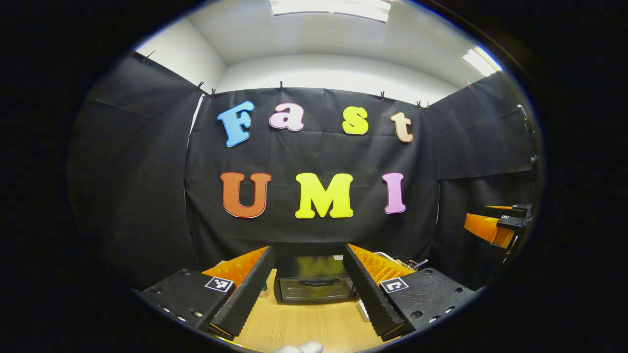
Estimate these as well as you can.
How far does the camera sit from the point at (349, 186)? Depth: 35.8 inches.
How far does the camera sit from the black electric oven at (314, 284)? Depth: 15.2 inches.
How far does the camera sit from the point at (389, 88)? Depth: 41.9 inches.
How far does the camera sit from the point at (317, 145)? Depth: 36.3 inches.
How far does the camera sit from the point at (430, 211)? Depth: 32.9 inches.
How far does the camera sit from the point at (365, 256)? Depth: 4.5 inches.
